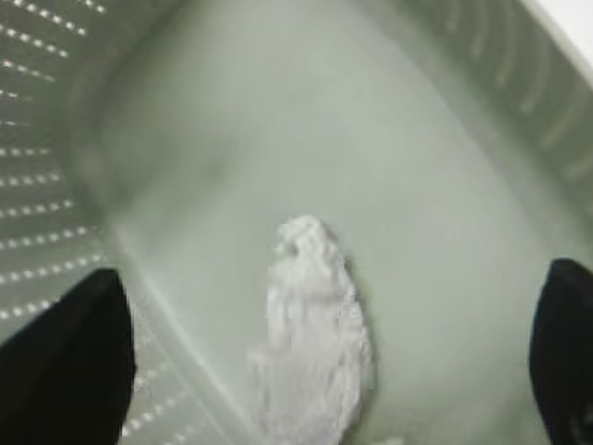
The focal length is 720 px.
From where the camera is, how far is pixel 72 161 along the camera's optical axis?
30.4 centimetres

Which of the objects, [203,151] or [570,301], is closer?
[570,301]

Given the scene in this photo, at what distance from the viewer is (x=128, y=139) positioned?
30.3cm

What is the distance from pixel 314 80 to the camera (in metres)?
0.28

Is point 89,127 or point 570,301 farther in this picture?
point 89,127

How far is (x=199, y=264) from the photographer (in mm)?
292

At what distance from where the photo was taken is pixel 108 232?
0.992 feet

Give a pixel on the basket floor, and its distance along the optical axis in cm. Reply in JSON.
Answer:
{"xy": [420, 304], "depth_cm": 26.1}

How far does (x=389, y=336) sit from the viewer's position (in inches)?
10.40

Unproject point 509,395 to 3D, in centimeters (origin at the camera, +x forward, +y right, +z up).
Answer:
(24.9, 7.3, -5.9)

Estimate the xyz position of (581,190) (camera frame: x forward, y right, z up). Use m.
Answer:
(0.238, 0.096, 0.011)

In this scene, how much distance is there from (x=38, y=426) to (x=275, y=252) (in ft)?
0.62

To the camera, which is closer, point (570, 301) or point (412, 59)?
point (570, 301)

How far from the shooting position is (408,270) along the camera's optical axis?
0.864ft

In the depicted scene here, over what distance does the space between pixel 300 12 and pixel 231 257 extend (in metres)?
0.10

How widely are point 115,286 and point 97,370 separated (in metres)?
0.01

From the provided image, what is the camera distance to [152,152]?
301 mm

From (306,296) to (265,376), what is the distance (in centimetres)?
3.5
